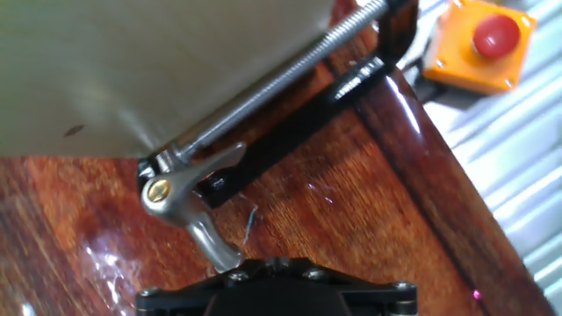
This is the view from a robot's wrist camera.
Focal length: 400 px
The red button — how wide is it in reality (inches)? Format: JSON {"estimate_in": 1.5}
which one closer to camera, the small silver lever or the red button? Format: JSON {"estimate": "small silver lever"}
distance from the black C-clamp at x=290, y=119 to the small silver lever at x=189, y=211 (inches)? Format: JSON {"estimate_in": 6.5}
